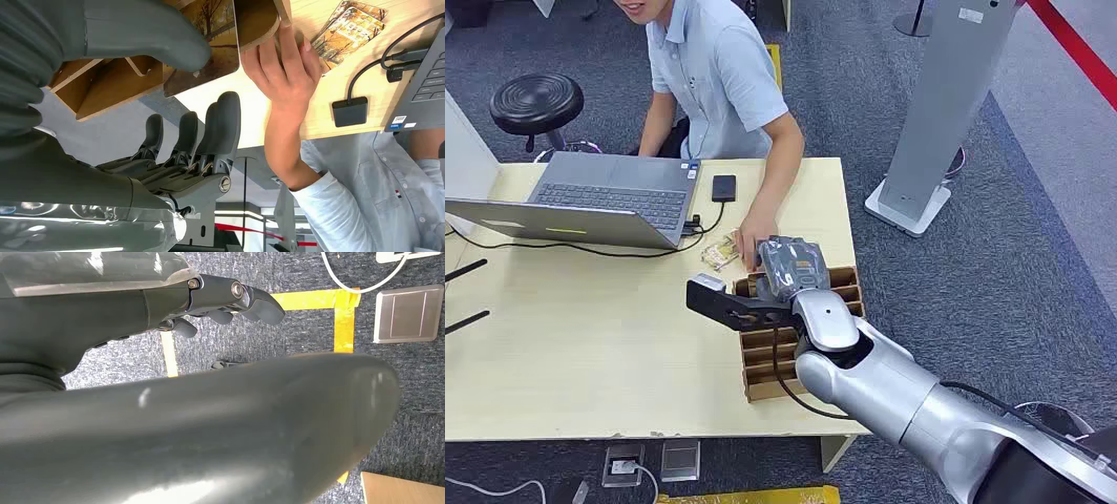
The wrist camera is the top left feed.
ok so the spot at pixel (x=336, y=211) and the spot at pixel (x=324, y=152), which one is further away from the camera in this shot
spot at pixel (x=324, y=152)
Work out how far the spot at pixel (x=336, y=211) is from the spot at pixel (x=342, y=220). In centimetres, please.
3.0
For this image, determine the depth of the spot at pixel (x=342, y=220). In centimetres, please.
59.5
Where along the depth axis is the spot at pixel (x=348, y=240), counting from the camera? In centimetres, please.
59.3
